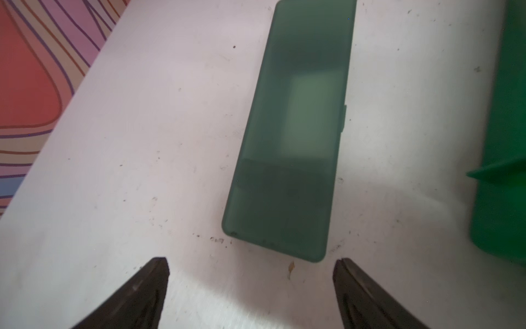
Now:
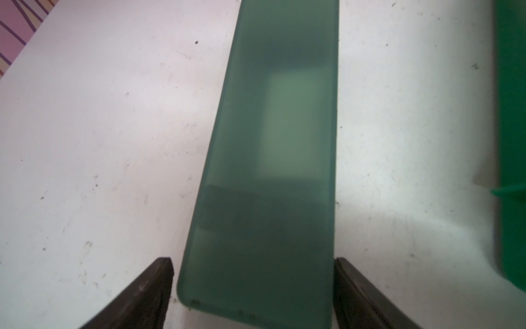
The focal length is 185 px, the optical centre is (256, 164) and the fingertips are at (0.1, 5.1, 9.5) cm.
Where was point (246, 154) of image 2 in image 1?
[272, 138]
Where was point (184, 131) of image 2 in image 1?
[223, 119]
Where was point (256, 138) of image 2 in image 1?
[280, 127]
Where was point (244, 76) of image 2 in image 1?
[272, 77]
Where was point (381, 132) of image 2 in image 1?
[383, 125]
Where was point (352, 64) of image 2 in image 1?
[365, 66]
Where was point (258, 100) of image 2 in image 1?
[283, 96]
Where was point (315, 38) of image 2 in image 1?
[333, 45]
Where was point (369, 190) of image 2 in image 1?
[368, 170]
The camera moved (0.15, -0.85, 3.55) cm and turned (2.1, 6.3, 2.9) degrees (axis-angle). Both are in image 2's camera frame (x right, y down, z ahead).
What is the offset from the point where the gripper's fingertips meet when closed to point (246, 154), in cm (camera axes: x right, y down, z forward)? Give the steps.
Match in image 1: (272, 138)
Lens distortion: small
Without the rotation = (272, 138) rotated by (-2.1, -6.3, -2.9) degrees = (250, 145)
Shift in y = 145 − 154 = -9 px, too small to triangulate
Estimated depth ≈ 11.5 cm
Right of the camera = (x − centre x) × depth / focal length = (246 − 256) × 11.5 / 185 = -0.6 cm
Down from the camera = (y − centre y) × depth / focal length = (154 − 164) × 11.5 / 185 = -0.6 cm
Offset = (right, down, depth) − fingertips = (-0.6, -0.6, 11.5) − (0.1, 5.1, 9.5) = (-0.7, -5.7, 2.0) cm
Between the fingers? no
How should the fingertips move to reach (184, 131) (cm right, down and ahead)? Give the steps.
Match in image 1: (223, 119)
Lens distortion: small
Without the rotation = (223, 119) rotated by (-2.1, -6.3, -2.9) degrees = (200, 127)
Shift in x = 200 − 184 = 16 px
Pixels from centre = 200 − 256 = -56 px
Depth = (focal length × move right − pixels from centre × move ahead) / shift = (185 × 0.15 − (-56) × 3.55) / 16 = (27.75 − (-198.8)) / 16 = 226.55 / 16 = 14.2 cm
Right of the camera = (x − centre x) × depth / focal length = (184 − 256) × 14.2 / 185 = -5.5 cm
Down from the camera = (y − centre y) × depth / focal length = (131 − 164) × 14.2 / 185 = -2.5 cm
Offset = (right, down, depth) − fingertips = (-5.5, -2.5, 14.2) − (0.1, 5.1, 9.5) = (-5.6, -7.6, 4.7) cm
Between the fingers? no
